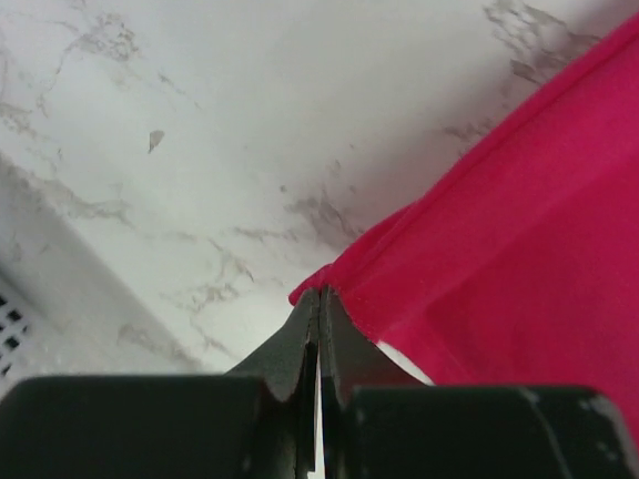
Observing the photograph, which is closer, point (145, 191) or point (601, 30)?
point (601, 30)

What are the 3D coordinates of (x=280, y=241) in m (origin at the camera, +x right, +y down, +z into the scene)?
(-0.018, 0.001, 0.205)

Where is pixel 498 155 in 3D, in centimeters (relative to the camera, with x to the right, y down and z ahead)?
(6.2, -2.9, 15.1)

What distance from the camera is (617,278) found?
170 millimetres

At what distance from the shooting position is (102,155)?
20.5 centimetres

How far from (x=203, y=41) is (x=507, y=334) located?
176mm

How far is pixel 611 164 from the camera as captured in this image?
6.01 inches

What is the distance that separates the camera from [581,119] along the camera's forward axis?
0.475 ft

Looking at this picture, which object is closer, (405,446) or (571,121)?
(405,446)

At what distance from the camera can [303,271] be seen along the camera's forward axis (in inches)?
8.22

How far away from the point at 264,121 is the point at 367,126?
0.044 m

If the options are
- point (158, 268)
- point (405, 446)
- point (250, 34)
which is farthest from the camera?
point (158, 268)

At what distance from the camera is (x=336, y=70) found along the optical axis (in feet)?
0.566

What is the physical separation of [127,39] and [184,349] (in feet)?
0.512

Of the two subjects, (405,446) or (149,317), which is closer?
(405,446)

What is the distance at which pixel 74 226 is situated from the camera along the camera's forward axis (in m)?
0.223

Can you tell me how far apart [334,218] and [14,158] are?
0.160m

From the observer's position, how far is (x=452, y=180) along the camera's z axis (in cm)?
15.4

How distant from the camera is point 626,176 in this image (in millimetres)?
154

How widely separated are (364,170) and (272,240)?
5.5cm

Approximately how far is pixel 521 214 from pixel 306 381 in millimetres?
122

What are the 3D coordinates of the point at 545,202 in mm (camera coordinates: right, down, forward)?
(84, -14, 160)

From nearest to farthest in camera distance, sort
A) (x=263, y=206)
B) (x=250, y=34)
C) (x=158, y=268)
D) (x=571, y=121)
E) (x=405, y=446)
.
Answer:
(x=405, y=446), (x=571, y=121), (x=250, y=34), (x=263, y=206), (x=158, y=268)
